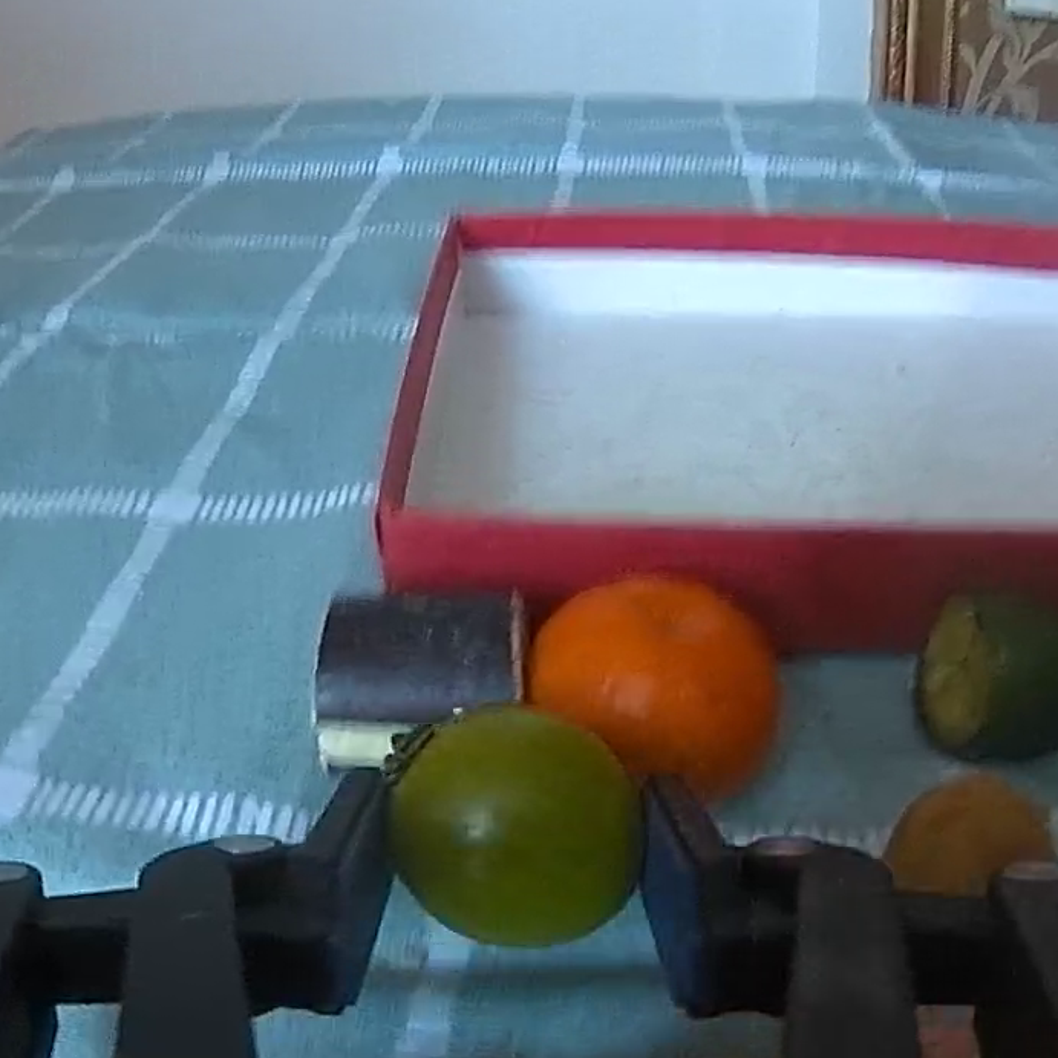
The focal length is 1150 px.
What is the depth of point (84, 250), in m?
0.45
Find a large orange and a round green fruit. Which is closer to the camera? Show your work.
Large orange: at (657, 663), depth ≈ 17.6 cm
Round green fruit: at (513, 809), depth ≈ 13.5 cm
Depths: 13.5 < 17.6
Closer: round green fruit
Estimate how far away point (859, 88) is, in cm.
85.7
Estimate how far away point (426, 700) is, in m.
0.18
